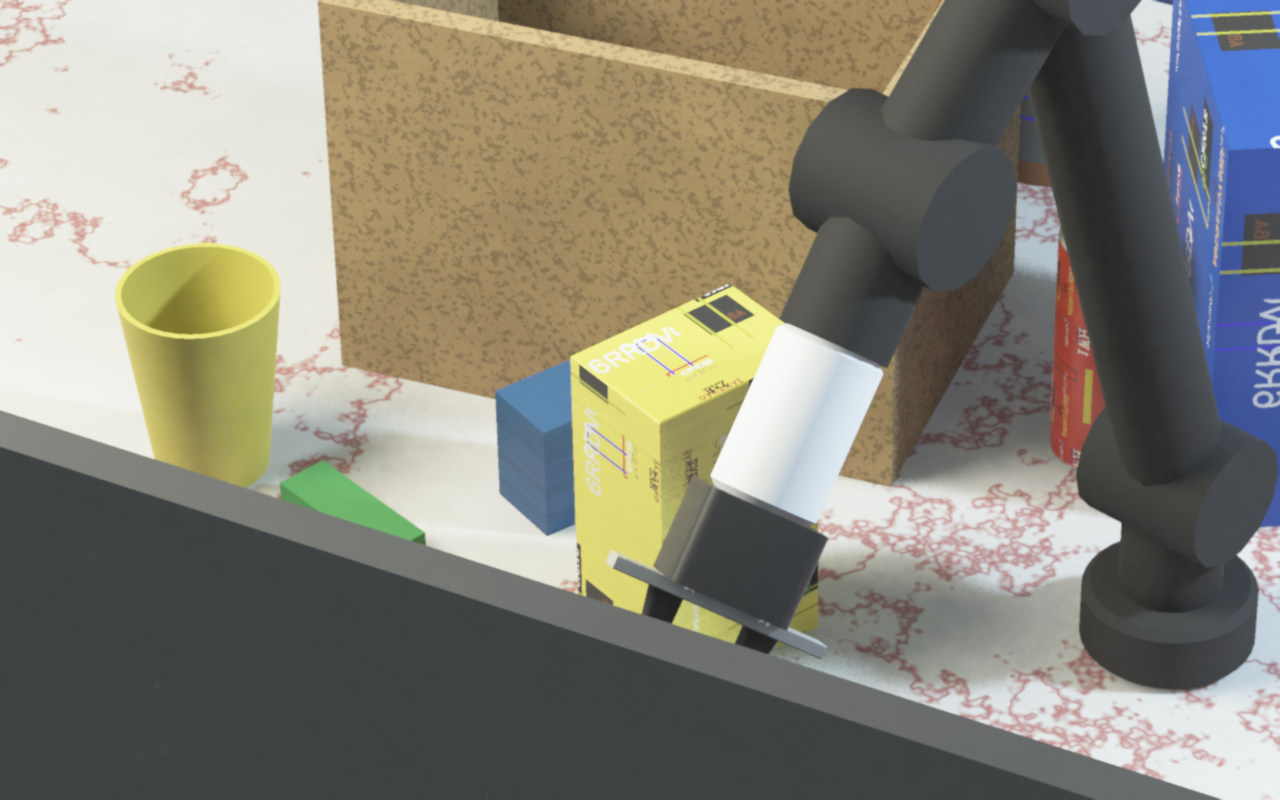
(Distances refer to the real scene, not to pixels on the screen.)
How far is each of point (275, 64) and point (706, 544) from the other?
0.832m

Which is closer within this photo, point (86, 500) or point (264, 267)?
point (86, 500)

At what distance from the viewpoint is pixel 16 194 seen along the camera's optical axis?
2579 millimetres

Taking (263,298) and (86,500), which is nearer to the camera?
(86,500)

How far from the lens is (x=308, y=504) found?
2.321 meters

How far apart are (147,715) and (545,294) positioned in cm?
53.9

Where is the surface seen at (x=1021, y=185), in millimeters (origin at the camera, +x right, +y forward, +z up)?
(207, 2570, 117)

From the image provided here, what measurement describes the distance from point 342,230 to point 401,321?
0.058 metres

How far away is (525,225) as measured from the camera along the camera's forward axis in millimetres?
2347

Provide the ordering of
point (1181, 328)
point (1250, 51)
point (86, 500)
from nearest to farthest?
point (86, 500) → point (1181, 328) → point (1250, 51)

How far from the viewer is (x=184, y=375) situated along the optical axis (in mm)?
2303

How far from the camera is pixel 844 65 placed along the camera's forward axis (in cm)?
245.3

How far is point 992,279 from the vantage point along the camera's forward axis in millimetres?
2463

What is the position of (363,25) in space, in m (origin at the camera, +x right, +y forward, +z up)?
(-0.135, 2.313, 0.183)

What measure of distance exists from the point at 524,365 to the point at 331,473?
0.123 meters

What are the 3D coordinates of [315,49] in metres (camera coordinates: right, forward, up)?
(-0.185, 2.694, 0.200)

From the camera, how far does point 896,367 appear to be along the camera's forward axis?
2.317m

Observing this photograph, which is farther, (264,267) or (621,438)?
(264,267)

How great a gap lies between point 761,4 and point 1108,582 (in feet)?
1.297

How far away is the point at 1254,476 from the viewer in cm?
218.0

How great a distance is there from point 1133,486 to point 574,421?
25.9 centimetres

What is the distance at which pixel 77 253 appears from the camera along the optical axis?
2.532m

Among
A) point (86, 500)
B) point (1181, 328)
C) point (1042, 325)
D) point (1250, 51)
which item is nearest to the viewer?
point (86, 500)
